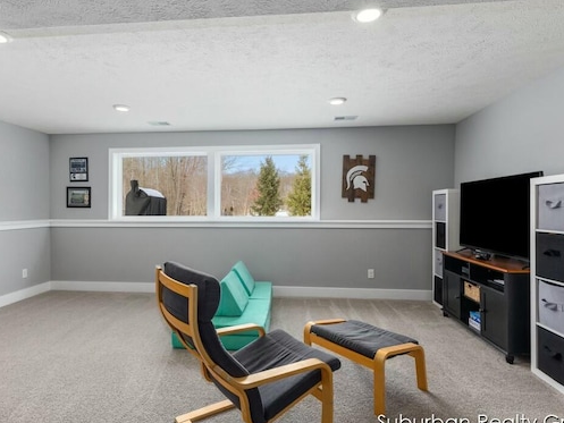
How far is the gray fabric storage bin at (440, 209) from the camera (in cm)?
407.0
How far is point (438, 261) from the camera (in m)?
4.12
